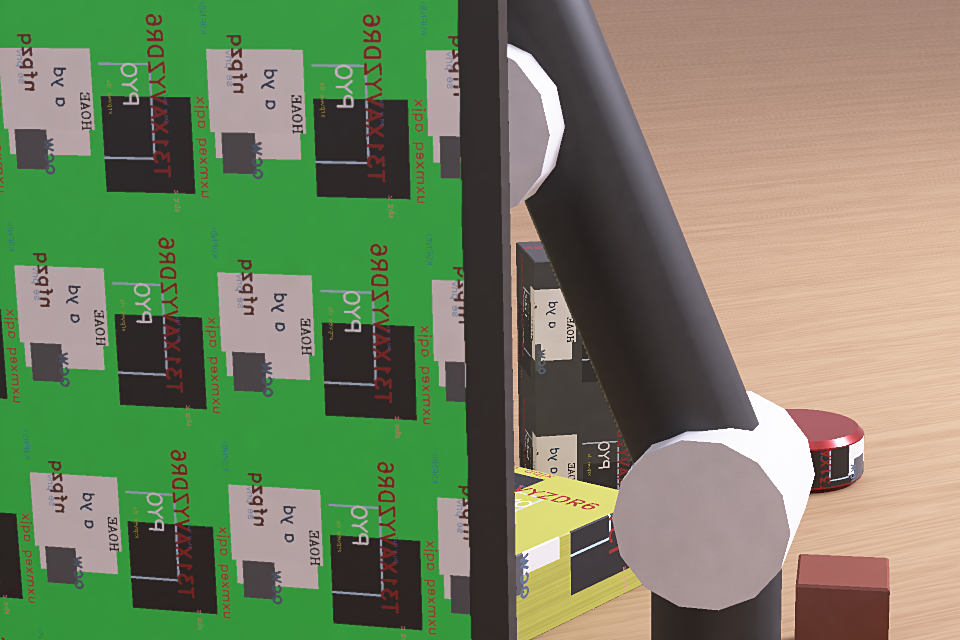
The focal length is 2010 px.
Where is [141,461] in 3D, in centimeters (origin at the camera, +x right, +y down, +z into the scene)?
(-8.0, 3.4, 47.6)

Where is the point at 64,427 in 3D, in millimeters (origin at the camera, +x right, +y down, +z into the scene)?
(-99, 26, 479)

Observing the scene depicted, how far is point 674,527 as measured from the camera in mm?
767

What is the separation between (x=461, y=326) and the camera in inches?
17.66

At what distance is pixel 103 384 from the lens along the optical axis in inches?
18.66

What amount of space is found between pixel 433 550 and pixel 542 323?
0.786m

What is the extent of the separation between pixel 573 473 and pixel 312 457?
0.815m

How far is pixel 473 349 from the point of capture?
450 mm

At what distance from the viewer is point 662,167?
101.77 inches

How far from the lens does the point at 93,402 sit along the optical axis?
0.476 m

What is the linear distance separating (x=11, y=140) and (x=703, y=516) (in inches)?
14.69

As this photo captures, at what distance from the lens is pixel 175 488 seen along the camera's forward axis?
476 millimetres

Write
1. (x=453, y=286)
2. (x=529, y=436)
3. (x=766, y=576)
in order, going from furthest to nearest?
1. (x=529, y=436)
2. (x=766, y=576)
3. (x=453, y=286)

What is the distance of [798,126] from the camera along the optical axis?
292.4 cm

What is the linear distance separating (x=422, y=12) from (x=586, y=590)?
70.3 cm

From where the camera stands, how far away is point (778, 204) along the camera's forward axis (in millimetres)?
2310

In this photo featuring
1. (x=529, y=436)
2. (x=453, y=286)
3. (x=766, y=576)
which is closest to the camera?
(x=453, y=286)

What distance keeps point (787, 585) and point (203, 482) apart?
715mm

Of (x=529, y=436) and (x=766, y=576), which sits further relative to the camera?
(x=529, y=436)

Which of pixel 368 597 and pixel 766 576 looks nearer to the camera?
pixel 368 597

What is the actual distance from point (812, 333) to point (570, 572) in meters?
0.678

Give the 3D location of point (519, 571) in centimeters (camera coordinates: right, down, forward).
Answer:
(2.1, 13.1, 105.0)
